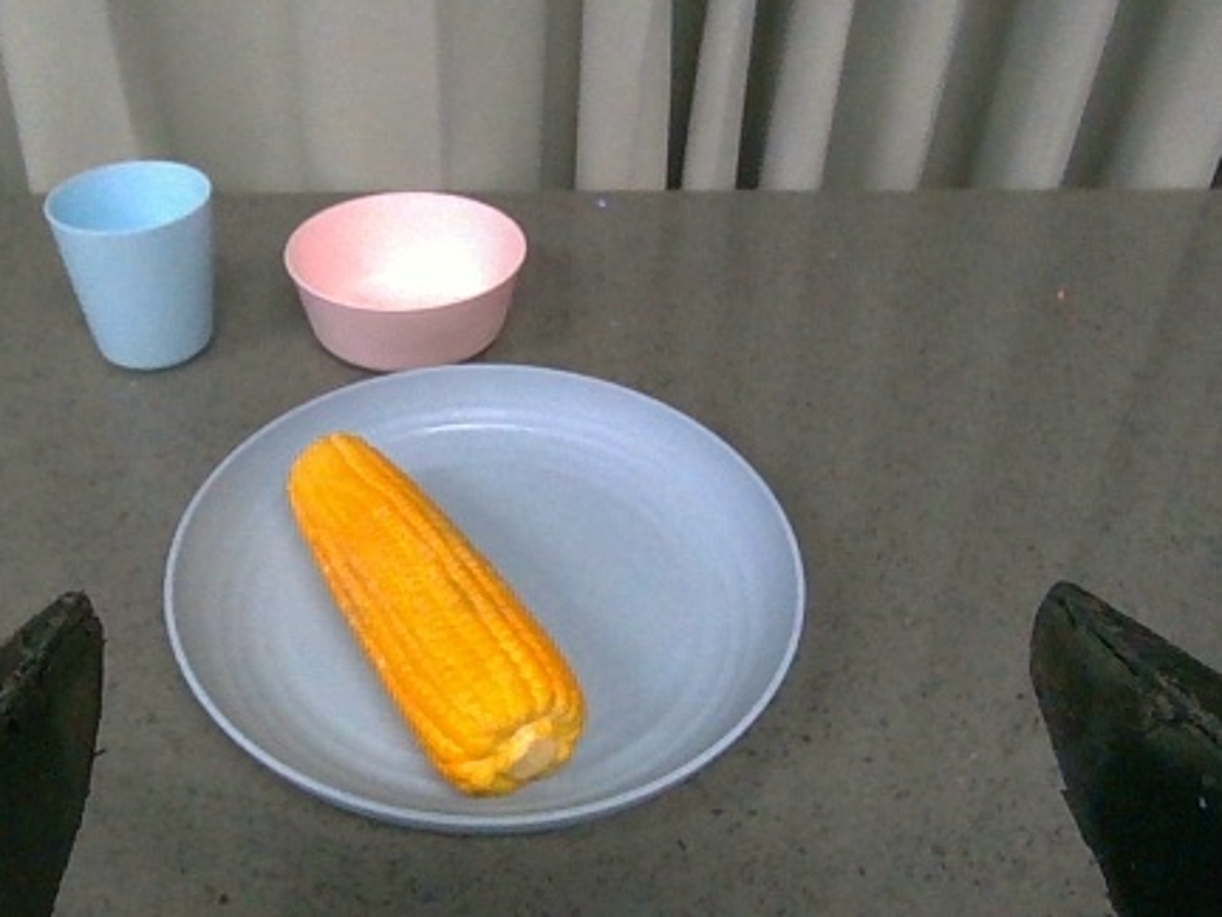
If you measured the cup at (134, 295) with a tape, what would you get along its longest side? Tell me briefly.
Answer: Best guess, 105 millimeters.
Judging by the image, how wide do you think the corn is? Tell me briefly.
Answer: Something like 48 millimeters.
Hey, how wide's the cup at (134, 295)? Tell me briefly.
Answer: 67 millimeters
